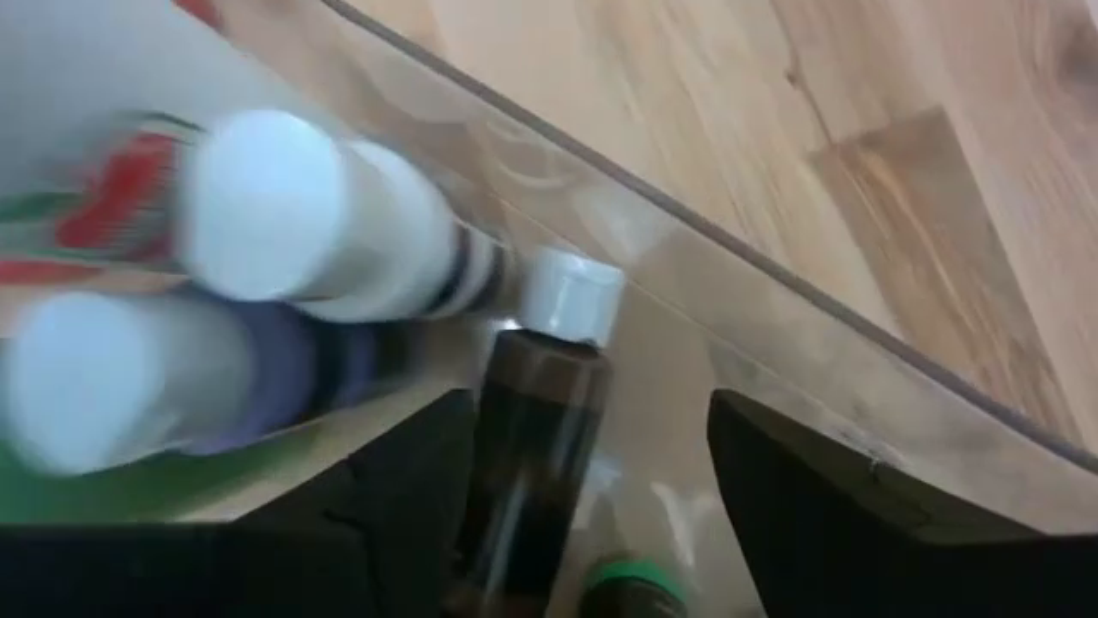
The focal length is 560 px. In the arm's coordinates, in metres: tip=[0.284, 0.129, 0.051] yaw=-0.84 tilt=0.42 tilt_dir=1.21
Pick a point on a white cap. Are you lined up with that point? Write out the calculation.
White cap: pixel (573, 285)
Where the gripper would land: (628, 379)
Error right in the picture ~ -0.012 m
Error up in the picture ~ 0.027 m
Picture right, in the arm's axes = (cos(yaw), sin(yaw)) = (cos(-0.84), sin(-0.84)) = (0.667, -0.745)
Picture up, in the arm's axes = (-sin(yaw), cos(yaw)) = (0.745, 0.667)
Move = error right * picture right + error up * picture up = -0.012 * (0.667, -0.745) + 0.027 * (0.745, 0.667) = (0.012, 0.027) m
New position = tip + move = (0.284, 0.129) + (0.012, 0.027) = (0.296, 0.156) m
Length of the move = sqrt(0.012**2 + 0.027**2) = 0.030 m
Lined up (within 0.02 m)? 0.030 >= 0.02, so no
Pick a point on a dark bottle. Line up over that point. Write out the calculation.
Dark bottle: pixel (546, 376)
Where the gripper would land: (628, 379)
Error right in the picture ~ -0.017 m
Error up in the picture ~ 0.004 m
Picture right, in the arm's axes = (cos(yaw), sin(yaw)) = (cos(-0.84), sin(-0.84)) = (0.667, -0.745)
Picture up, in the arm's axes = (-sin(yaw), cos(yaw)) = (0.745, 0.667)
Move = error right * picture right + error up * picture up = -0.017 * (0.667, -0.745) + 0.004 * (0.745, 0.667) = (-0.008, 0.015) m
New position = tip + move = (0.284, 0.129) + (-0.008, 0.015) = (0.276, 0.144) m
Length of the move = sqrt((-0.008)**2 + 0.015**2) = 0.017 m
Lined up before the move (within 0.02 m)? 0.017 < 0.02, so yes
